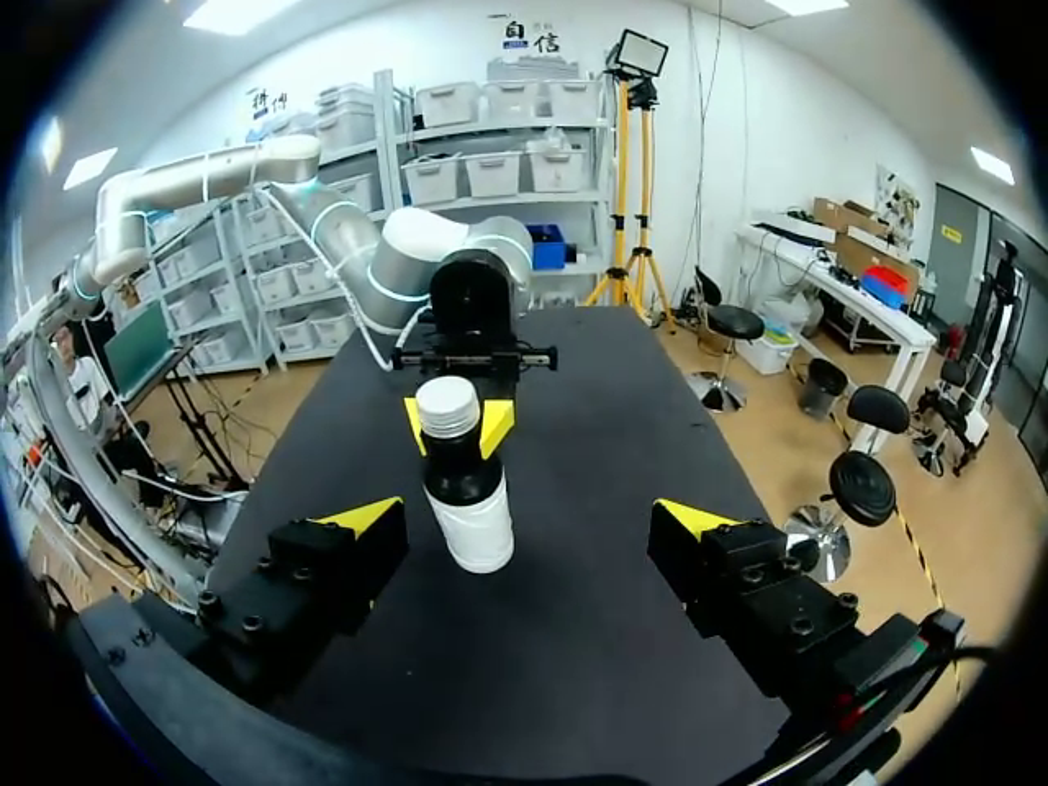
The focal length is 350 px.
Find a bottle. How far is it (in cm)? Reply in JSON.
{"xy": [464, 482], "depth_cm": 22.5}
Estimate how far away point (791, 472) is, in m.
1.248
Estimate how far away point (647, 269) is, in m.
2.263
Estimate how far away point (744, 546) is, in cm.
6.5
